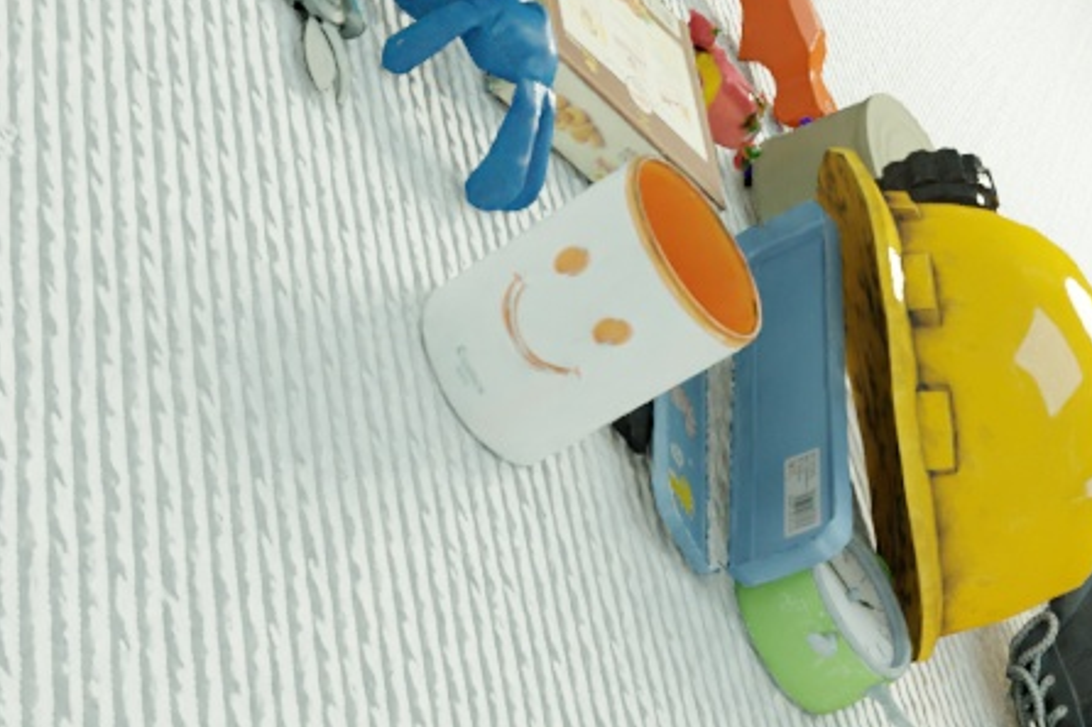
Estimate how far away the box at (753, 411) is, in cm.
100.0
